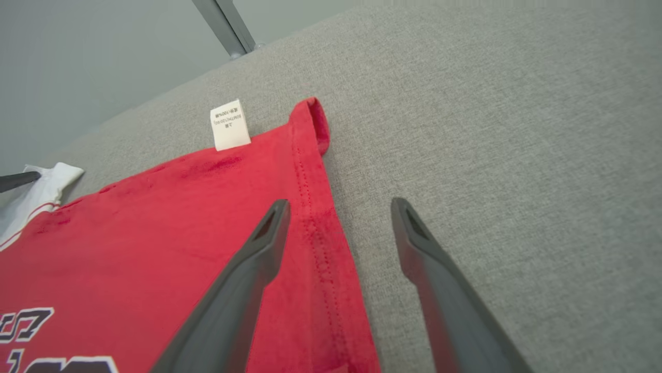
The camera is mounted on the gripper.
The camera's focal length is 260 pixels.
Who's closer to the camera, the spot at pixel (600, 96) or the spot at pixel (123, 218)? The spot at pixel (600, 96).
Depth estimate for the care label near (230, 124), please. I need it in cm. 18.5 centimeters.
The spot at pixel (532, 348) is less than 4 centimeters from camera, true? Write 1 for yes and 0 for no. 0
